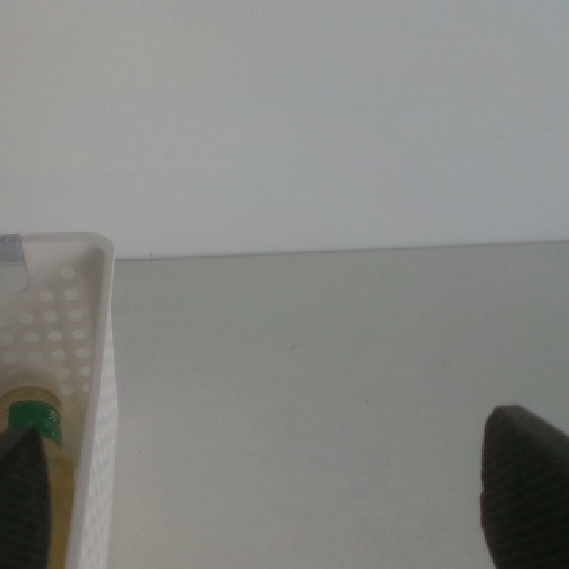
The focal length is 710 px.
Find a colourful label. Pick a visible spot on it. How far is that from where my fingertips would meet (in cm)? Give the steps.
Where the fingertips would meet: at (275, 470), depth ≈ 11.9 cm
Colourful label: at (40, 411), depth ≈ 47.7 cm
Ahead = object depth − fingertip depth = 47.7 − 11.9 = 35.8 cm
Right of the fingertips ≈ -14.4 cm
Down from the fingertips ≈ 5.4 cm
Distance = √(ahead² + right² + down²) = √(35.8² + (-14.4)² + 5.4²) = 39.0 cm
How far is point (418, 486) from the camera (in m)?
0.46
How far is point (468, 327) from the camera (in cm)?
57.5
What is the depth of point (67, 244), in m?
0.42
